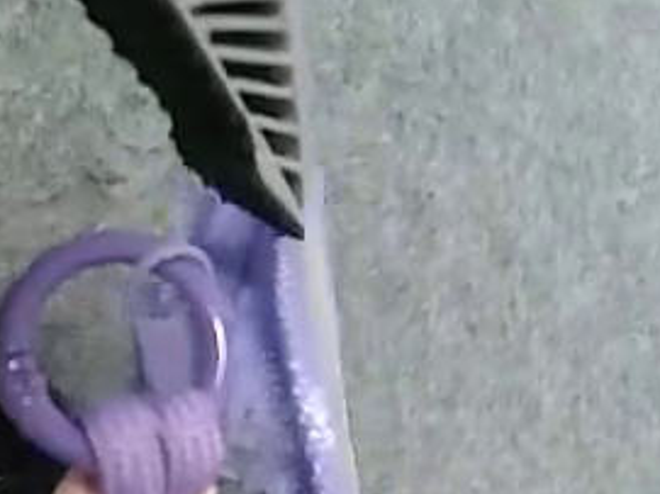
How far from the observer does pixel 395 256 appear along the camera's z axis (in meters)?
0.387

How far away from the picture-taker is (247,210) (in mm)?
141

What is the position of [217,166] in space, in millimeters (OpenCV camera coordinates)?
(-14, -10, 138)

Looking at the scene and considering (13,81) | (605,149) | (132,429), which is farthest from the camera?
(605,149)

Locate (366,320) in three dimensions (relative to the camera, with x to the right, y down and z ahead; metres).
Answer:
(0.012, 0.025, 0.374)

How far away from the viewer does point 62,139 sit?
0.311 m

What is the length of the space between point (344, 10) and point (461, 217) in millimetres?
85

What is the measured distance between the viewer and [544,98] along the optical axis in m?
0.446

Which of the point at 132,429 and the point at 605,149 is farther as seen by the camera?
the point at 605,149

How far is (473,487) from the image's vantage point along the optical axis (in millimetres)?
395

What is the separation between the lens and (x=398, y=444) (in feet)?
1.231

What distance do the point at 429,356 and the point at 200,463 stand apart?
0.295 metres

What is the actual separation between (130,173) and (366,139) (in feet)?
0.313

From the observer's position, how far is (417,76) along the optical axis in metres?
0.404

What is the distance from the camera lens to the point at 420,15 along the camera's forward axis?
40.9cm

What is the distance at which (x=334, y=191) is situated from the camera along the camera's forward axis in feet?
1.223

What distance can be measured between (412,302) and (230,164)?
0.845ft

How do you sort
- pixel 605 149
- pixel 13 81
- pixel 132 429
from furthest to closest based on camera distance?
1. pixel 605 149
2. pixel 13 81
3. pixel 132 429

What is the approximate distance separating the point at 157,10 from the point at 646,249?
385 mm

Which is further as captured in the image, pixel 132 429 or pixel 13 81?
pixel 13 81

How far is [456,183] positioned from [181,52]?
0.292m

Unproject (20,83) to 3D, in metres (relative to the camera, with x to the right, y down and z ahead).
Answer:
(-0.087, -0.046, 0.306)
